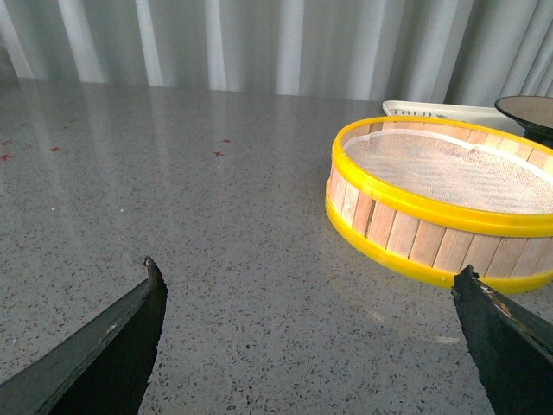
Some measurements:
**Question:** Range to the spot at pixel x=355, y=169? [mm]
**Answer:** About 278 mm

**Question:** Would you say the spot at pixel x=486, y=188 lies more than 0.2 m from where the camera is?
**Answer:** Yes

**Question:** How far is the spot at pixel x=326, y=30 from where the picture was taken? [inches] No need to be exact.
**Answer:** About 27 in

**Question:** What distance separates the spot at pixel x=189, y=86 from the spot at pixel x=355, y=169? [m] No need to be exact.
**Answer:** About 0.60 m

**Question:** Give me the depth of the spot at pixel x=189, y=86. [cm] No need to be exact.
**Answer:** About 76 cm

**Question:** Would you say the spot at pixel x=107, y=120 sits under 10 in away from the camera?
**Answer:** No

